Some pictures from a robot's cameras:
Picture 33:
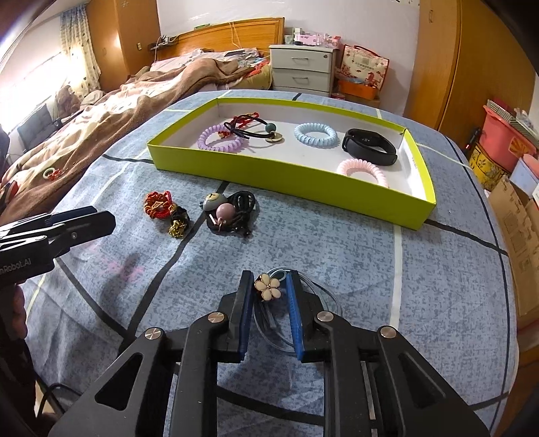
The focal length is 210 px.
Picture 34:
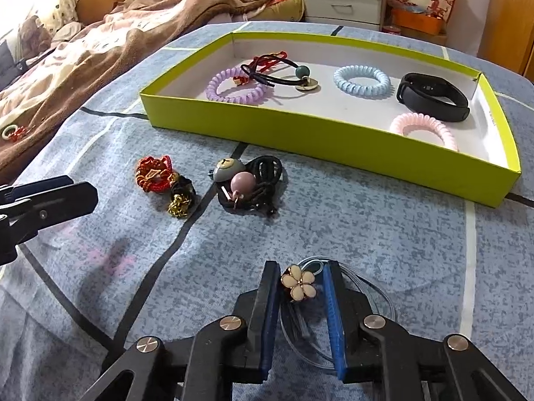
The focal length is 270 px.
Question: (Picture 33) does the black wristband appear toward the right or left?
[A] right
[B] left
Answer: A

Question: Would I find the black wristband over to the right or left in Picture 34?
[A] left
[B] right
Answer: B

